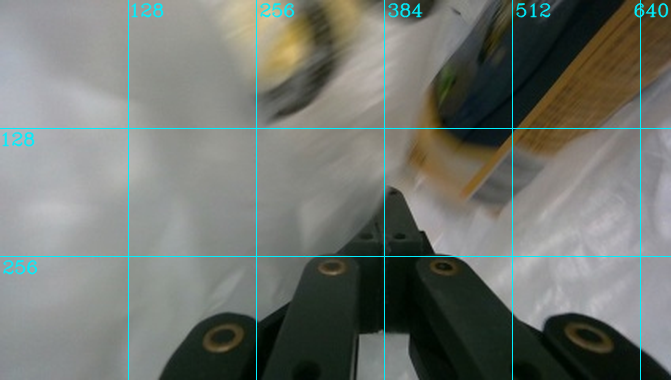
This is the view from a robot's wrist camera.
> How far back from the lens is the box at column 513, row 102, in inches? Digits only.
4.0
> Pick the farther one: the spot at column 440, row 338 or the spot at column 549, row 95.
spot at column 549, row 95
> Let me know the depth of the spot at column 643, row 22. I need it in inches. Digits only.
2.8
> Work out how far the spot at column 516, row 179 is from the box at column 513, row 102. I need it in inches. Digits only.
1.3
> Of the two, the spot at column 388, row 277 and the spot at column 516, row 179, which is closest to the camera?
spot at column 388, row 277
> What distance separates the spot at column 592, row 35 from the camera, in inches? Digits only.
3.1
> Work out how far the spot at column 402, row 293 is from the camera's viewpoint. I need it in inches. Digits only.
3.1
